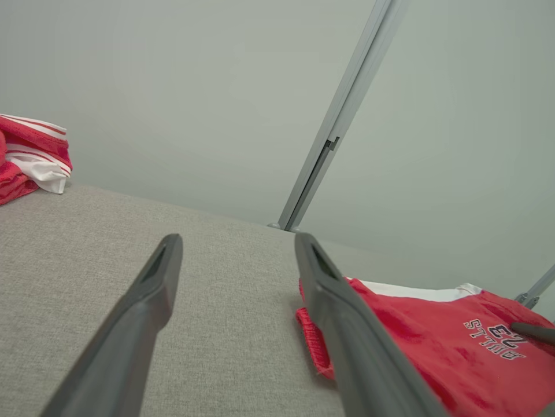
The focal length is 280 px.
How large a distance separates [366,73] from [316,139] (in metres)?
0.171

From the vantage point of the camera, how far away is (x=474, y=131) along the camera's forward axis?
0.751m

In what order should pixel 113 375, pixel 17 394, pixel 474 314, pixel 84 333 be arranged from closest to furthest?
1. pixel 113 375
2. pixel 17 394
3. pixel 84 333
4. pixel 474 314

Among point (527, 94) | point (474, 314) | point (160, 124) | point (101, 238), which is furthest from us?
point (527, 94)

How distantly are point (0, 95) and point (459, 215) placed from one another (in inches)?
45.00

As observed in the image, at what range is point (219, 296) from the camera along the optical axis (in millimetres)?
257

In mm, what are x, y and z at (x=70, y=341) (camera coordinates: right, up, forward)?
(-134, -87, 171)

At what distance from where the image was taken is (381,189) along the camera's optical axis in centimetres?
78.1

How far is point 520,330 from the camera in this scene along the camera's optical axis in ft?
1.054

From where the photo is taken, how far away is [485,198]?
86.5 centimetres

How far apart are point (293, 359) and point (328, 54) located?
0.566m

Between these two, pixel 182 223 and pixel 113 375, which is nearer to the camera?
pixel 113 375

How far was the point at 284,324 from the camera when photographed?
261 mm

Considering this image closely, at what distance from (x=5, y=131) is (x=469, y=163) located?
949mm

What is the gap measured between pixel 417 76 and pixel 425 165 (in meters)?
0.225

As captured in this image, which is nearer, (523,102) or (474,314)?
(474,314)

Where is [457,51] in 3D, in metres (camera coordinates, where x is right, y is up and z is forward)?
(0.388, 0.342, 0.645)

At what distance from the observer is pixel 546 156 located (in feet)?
2.739

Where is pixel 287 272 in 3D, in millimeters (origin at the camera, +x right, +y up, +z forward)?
(9, -73, 336)

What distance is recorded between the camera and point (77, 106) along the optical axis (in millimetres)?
512

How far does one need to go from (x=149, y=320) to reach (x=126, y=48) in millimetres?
586

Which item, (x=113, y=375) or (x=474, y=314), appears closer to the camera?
(x=113, y=375)

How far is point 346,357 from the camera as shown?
0.066 meters
